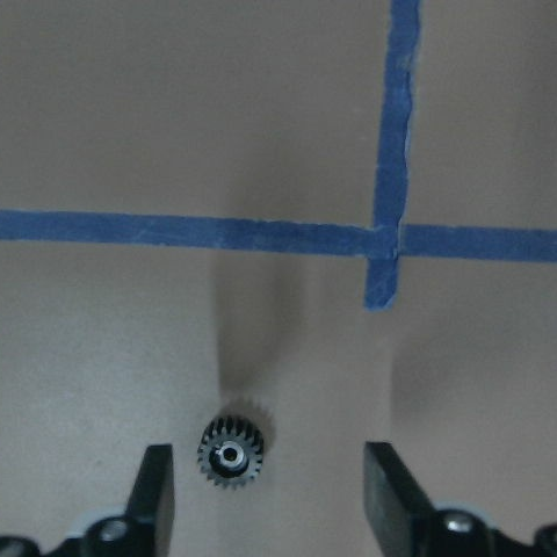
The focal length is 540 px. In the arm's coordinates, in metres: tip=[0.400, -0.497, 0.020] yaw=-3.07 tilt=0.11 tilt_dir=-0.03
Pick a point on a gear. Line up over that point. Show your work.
Gear: at (231, 446)
Where the gripper would land: (269, 441)
Offset right in the picture ≈ -0.013 m
Offset up in the picture ≈ 0.000 m
Picture right, in the arm's axes = (cos(yaw), sin(yaw)) = (cos(-3.07), sin(-3.07)) = (-0.997, -0.072)
Picture up, in the arm's axes = (-sin(yaw), cos(yaw)) = (0.072, -0.997)
Move = offset right × picture right + offset up × picture up = -0.013 × (-0.997, -0.072) + 0.000 × (0.072, -0.997) = (0.013, 0.001) m
Target = tip + move = (0.400, -0.497) + (0.013, 0.001) = (0.413, -0.496) m
Length of the move = √(0.013² + 0.001²) = 0.013 m
Already lined up (within 0.02 m)? 0.013 < 0.02, so yes
